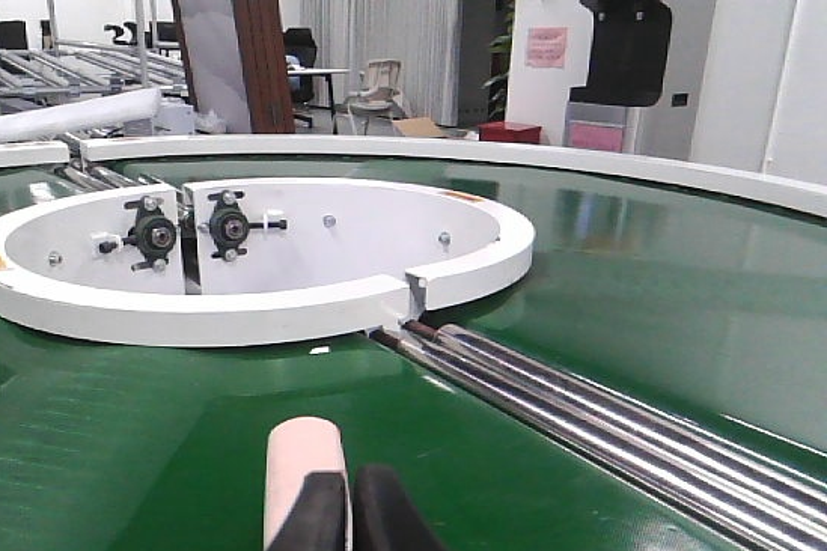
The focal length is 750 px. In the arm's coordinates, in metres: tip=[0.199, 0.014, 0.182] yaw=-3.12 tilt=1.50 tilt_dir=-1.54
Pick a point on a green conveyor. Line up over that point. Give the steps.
Green conveyor: pixel (98, 467)
Spot straight below the gripper: below the image
Gap right in the image ≈ -0.147 m
Gap up in the image ≈ 0.287 m
Image right, in the arm's axes = (cos(yaw), sin(yaw)) = (cos(-3.12), sin(-3.12)) = (-1.000, -0.022)
Image up, in the arm's axes = (-sin(yaw), cos(yaw)) = (0.022, -1.000)
Move = gap right × image right + gap up × image up = -0.147 × (-1.000, -0.022) + 0.287 × (0.022, -1.000) = (0.153, -0.284) m
New position = tip + move = (0.199, 0.014) + (0.153, -0.284) = (0.352, -0.270) m
Length of the move = √(0.153² + (-0.284)²) = 0.323 m
Lined up before the move (within 0.02 m)? 0.323 ≥ 0.02, so no
